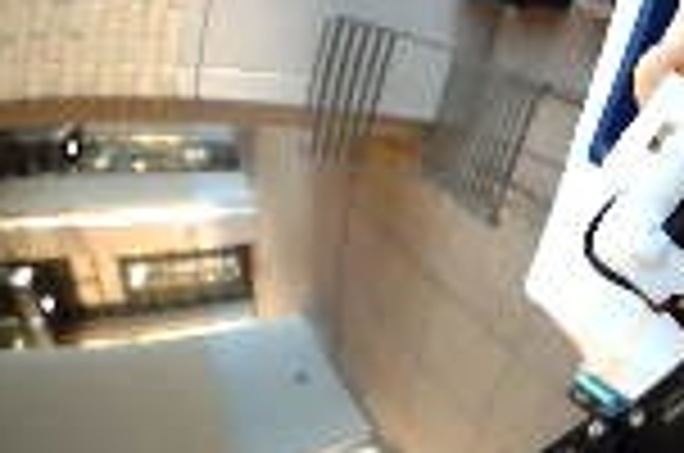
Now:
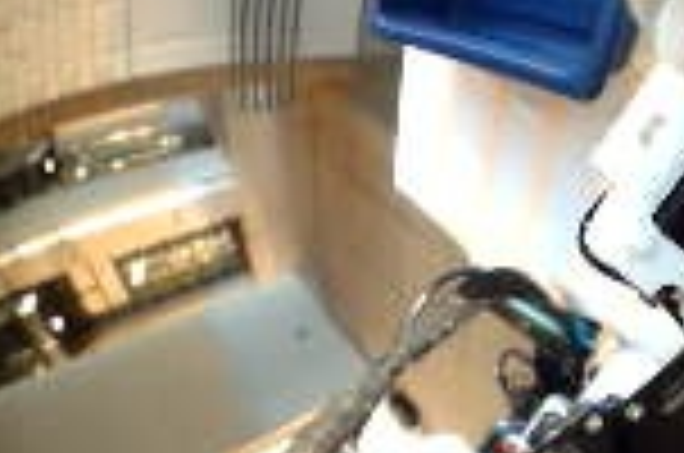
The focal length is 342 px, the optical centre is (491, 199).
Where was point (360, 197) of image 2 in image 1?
[393, 253]
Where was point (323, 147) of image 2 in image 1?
[360, 196]
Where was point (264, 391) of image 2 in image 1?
[253, 428]
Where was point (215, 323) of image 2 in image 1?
[211, 346]
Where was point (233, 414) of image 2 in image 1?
[217, 444]
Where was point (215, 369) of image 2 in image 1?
[205, 394]
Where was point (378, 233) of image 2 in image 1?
[406, 292]
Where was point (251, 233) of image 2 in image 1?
[260, 263]
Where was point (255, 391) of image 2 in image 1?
[244, 426]
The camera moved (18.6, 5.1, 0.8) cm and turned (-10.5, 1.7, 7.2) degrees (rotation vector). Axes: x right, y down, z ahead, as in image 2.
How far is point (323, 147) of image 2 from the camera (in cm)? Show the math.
Same point in image 1: (360, 196)
Lens distortion: too large to triangulate
Depth by eye ~ 244.8 cm
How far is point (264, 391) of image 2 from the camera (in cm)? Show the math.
Same point in image 1: (253, 428)
Lens distortion: too large to triangulate
Depth by eye ~ 263.1 cm
